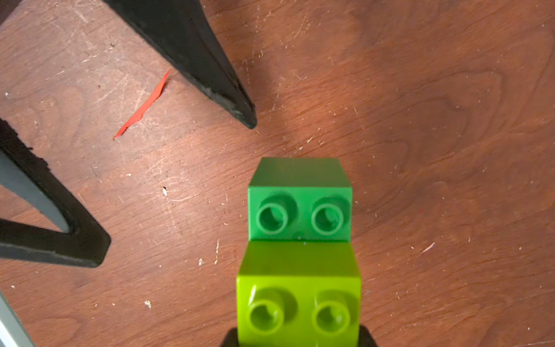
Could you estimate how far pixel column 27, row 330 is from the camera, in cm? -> 28.5
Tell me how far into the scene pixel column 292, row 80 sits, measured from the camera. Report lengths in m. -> 0.217
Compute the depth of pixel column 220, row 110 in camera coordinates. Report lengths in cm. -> 22.6
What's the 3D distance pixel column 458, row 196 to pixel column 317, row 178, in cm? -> 17.4
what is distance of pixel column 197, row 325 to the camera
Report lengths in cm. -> 27.5
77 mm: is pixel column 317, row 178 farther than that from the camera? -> yes
